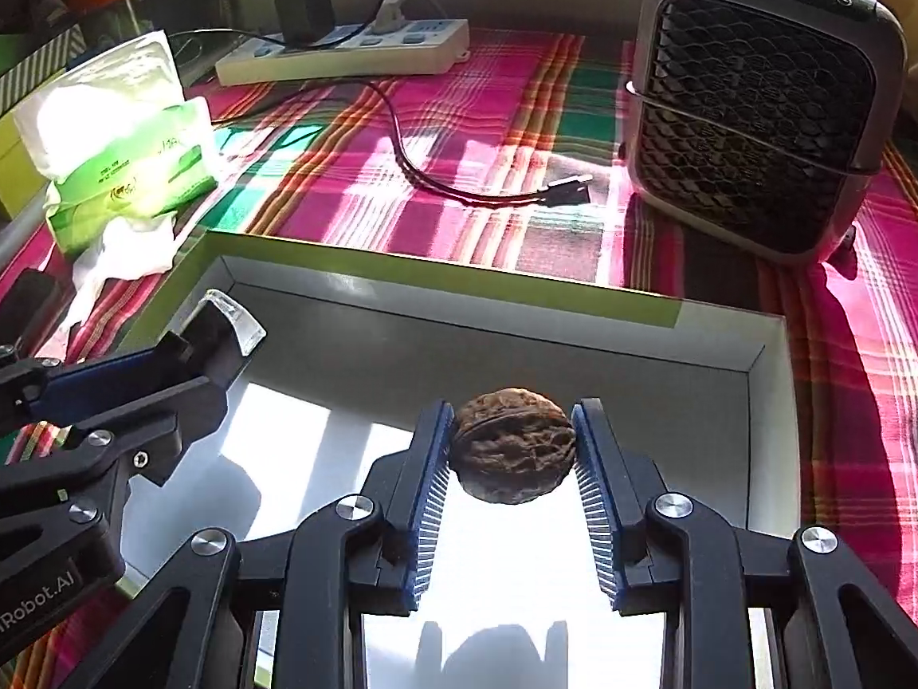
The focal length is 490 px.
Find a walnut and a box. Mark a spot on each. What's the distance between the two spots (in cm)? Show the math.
Walnut: at (512, 447), depth ≈ 10.2 cm
Box: at (371, 336), depth ≈ 19.3 cm
Difference in the image plane ≈ 5.8 cm
Depth difference = 19.3 - 10.2 = 9.1 cm
Total distance = √(difference in the image plane² + depth difference²) = √(5.8² + 9.1²) = 10.8 cm
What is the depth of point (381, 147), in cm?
28.9
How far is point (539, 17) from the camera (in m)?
0.469
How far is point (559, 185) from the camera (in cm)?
25.1
